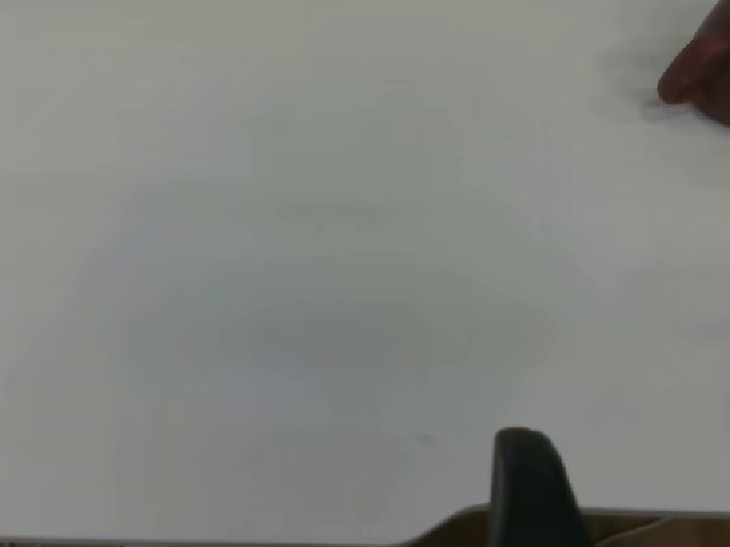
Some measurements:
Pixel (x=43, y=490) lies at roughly 18 in from the camera.
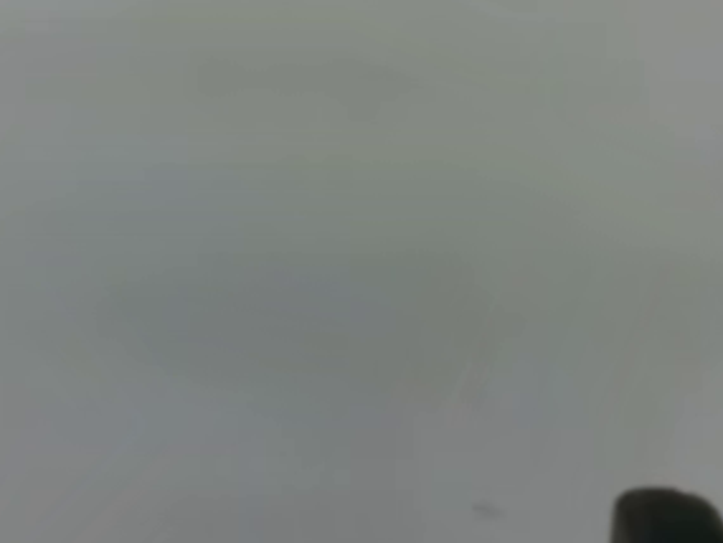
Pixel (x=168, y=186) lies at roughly 21 in from the camera.
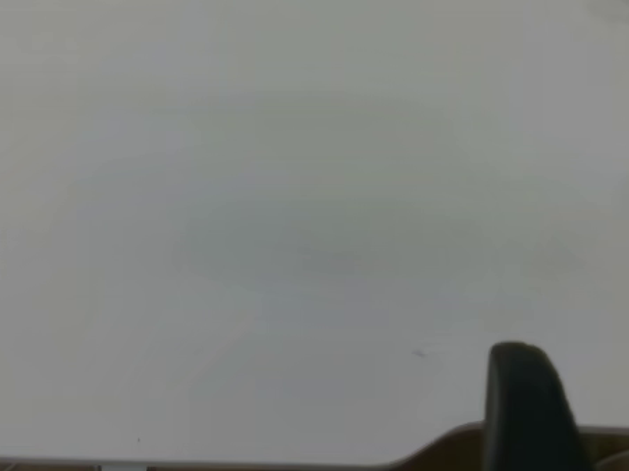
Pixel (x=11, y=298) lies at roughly 19 in from the camera.
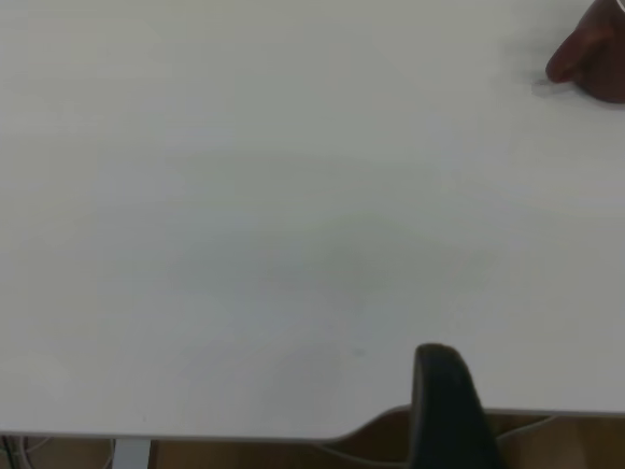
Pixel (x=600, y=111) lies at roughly 23 in from the camera.
